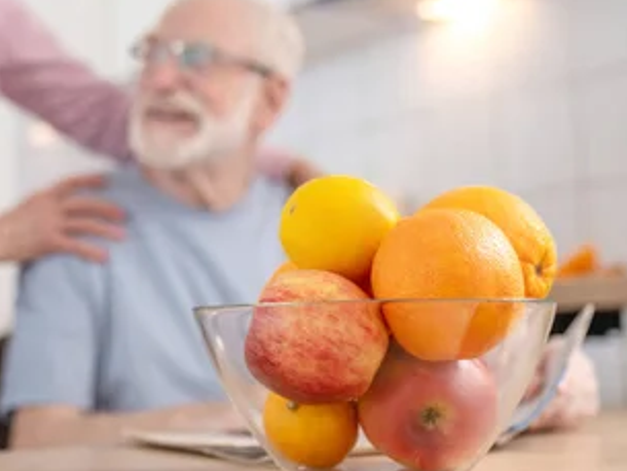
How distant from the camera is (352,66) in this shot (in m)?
2.80

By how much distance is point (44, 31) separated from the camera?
5.51ft

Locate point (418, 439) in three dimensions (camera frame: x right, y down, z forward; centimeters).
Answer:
(5, 10, 64)

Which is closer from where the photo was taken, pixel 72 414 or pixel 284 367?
pixel 284 367

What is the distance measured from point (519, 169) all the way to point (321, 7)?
0.50 m

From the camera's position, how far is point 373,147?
108 inches

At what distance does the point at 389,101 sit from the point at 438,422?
2116mm

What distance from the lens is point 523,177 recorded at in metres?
2.42

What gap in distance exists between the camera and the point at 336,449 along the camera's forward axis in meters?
0.66

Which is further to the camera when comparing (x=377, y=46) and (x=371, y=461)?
(x=377, y=46)

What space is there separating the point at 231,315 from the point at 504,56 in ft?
6.26

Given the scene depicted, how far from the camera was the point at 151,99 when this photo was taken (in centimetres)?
148

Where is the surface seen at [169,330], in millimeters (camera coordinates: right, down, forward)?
(-170, 112, 1449)

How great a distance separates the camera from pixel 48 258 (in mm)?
1415

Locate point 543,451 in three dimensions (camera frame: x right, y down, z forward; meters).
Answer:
(0.15, 0.14, 0.82)

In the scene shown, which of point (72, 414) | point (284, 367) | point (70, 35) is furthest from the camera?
point (70, 35)

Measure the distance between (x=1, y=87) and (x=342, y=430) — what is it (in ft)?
3.86

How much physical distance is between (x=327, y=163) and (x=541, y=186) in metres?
0.63

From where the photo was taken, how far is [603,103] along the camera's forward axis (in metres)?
2.28

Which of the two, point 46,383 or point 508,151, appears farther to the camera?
point 508,151

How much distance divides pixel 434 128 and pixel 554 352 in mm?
1739

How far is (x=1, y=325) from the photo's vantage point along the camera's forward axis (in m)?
3.12

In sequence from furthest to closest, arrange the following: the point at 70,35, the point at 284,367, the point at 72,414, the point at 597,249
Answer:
1. the point at 70,35
2. the point at 597,249
3. the point at 72,414
4. the point at 284,367
